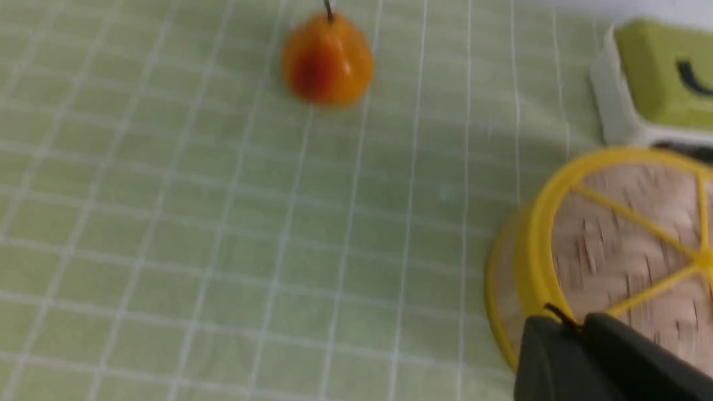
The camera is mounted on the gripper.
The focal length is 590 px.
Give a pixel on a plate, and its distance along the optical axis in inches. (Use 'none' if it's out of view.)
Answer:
none
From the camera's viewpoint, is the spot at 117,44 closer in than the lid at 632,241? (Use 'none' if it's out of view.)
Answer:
no
